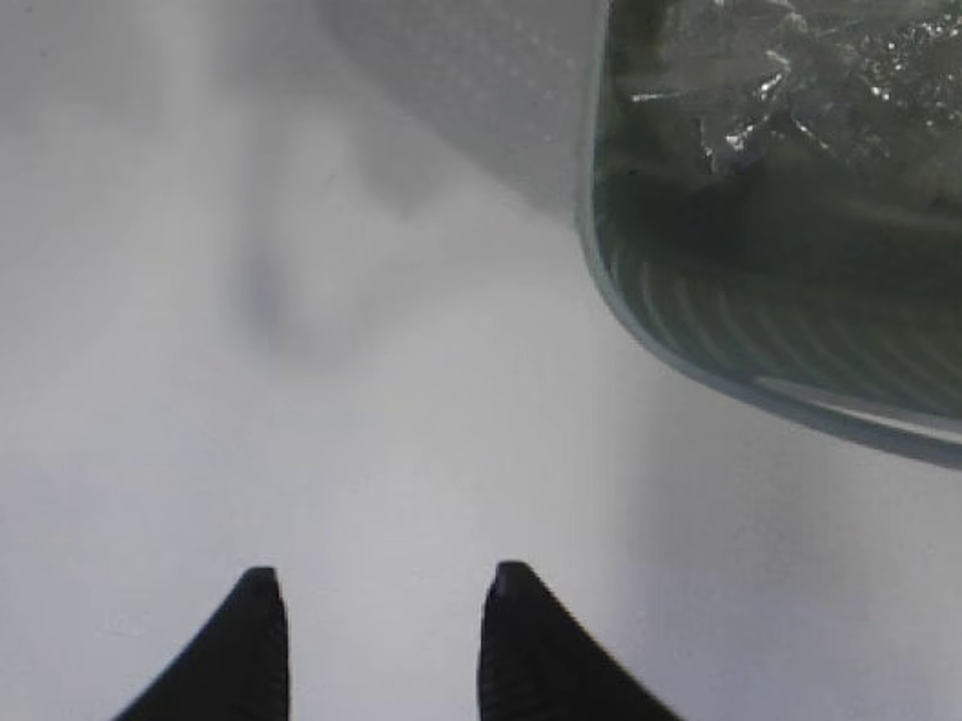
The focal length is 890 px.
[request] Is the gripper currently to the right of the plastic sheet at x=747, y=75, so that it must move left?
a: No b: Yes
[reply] a
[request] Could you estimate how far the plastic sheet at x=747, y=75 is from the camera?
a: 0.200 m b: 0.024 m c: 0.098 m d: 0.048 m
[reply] a
